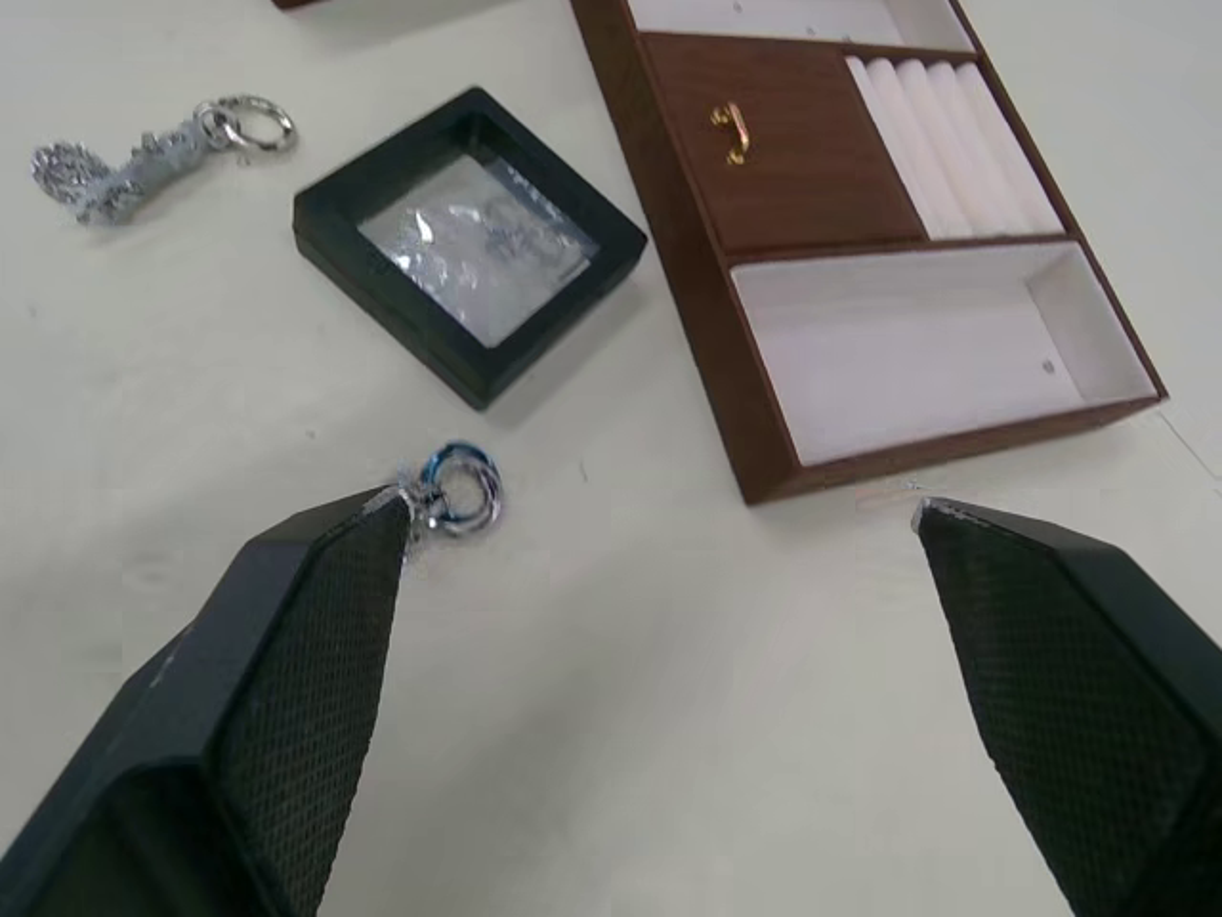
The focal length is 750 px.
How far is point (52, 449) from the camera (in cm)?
16.1
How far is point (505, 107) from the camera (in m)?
0.237
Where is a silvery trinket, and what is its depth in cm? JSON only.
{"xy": [104, 195], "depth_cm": 18.3}
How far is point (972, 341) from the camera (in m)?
0.263
